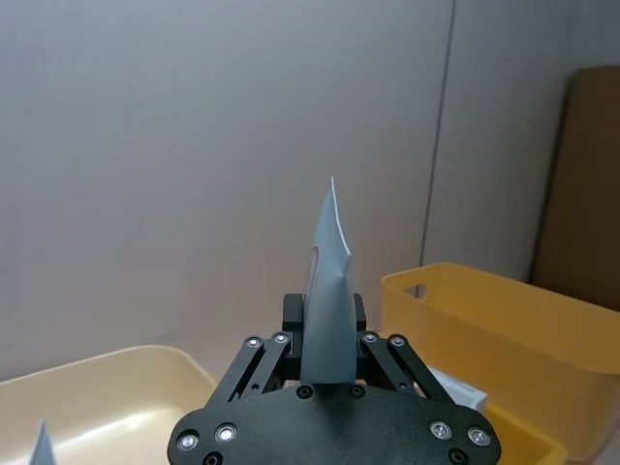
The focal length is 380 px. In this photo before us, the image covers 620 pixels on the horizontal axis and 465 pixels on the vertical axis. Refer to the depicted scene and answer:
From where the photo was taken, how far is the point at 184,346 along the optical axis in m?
0.443

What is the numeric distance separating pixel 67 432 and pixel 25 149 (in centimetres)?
26.8

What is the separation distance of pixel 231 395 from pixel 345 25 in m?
0.470

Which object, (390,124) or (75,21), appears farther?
(390,124)

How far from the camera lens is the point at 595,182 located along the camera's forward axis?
2.724 ft

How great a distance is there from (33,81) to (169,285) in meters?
0.221

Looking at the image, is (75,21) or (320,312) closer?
(320,312)

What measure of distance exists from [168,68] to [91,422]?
359mm

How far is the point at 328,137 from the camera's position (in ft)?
1.630

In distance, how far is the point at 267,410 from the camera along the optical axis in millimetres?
128

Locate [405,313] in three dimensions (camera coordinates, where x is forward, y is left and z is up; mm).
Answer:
(514, -130, -107)

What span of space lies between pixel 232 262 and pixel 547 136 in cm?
78.8

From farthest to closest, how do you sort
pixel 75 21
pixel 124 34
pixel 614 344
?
pixel 614 344, pixel 124 34, pixel 75 21

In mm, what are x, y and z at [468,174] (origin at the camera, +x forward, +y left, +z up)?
(708, -297, 111)

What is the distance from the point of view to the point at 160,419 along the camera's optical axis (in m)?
0.405

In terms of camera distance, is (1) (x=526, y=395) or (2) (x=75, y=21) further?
(1) (x=526, y=395)

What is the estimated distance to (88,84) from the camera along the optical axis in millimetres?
327

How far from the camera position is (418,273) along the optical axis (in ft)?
2.043

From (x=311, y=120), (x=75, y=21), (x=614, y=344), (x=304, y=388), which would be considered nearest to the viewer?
(x=304, y=388)

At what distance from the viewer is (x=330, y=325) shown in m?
0.139

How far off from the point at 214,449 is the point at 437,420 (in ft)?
0.233

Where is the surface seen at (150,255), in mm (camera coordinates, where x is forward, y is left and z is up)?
(394, 164, -22)

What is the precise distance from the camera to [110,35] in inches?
12.93
